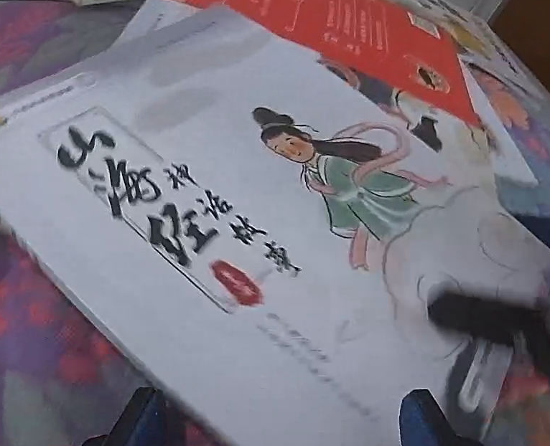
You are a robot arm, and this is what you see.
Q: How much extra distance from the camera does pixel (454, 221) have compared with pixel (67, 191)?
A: Pixel (454, 221) sits deeper in the scene than pixel (67, 191), by 1.9 inches.
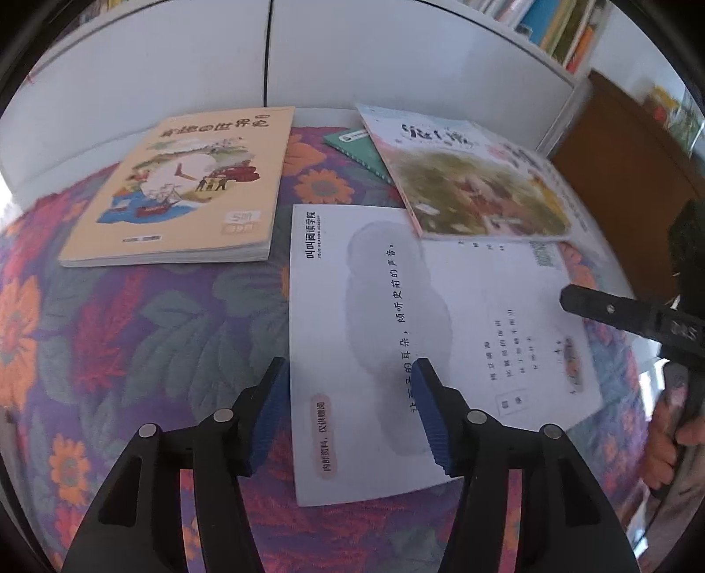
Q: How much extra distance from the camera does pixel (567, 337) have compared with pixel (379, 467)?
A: Pixel (567, 337) sits deeper in the scene than pixel (379, 467), by 1.9 inches.
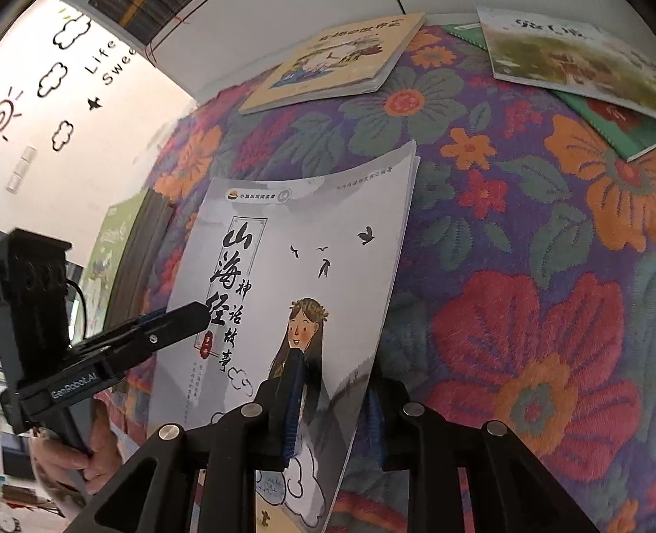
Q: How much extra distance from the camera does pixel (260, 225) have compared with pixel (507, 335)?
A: Pixel (260, 225) sits deeper in the scene than pixel (507, 335), by 3.2 inches.
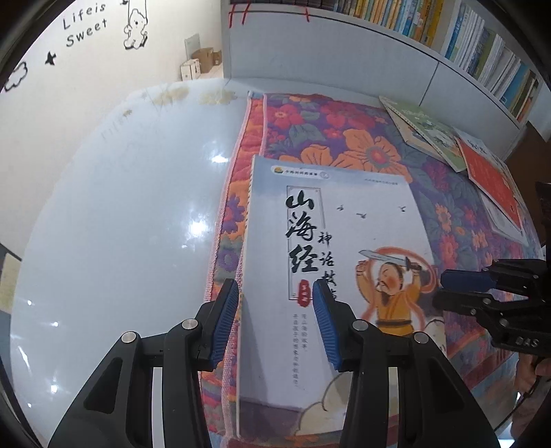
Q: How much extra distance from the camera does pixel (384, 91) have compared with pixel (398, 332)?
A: Pixel (384, 91) sits deeper in the scene than pixel (398, 332), by 10.3 inches.
